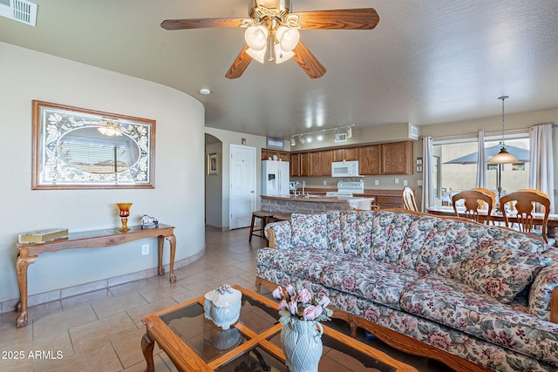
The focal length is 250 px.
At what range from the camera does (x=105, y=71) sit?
2.85 meters

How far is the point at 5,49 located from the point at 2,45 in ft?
0.10

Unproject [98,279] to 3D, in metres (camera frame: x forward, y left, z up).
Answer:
(2.82, 2.02, -1.04)

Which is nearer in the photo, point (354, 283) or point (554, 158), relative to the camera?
point (354, 283)

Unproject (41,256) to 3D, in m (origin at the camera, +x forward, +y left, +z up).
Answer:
(2.48, 2.34, -0.70)

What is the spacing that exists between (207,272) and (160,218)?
0.95 metres

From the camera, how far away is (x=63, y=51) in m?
2.45

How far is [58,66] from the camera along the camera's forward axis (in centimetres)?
258

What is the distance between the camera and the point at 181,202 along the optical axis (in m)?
3.66

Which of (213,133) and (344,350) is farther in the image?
(213,133)

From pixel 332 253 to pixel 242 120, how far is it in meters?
3.39

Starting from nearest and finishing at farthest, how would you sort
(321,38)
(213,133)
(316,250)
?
1. (321,38)
2. (316,250)
3. (213,133)

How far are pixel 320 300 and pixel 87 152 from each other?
293cm

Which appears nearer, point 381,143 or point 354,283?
point 354,283

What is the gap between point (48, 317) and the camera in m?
2.25

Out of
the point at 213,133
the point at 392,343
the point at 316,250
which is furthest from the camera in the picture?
the point at 213,133

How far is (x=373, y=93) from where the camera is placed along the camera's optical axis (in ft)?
11.7

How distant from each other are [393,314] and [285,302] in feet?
3.41

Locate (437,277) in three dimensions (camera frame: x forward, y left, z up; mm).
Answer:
(1974, -1238, -716)

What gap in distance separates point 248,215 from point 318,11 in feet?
18.3

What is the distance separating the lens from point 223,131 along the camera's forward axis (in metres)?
5.90

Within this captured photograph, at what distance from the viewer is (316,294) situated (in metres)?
2.18

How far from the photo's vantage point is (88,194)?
9.09 ft
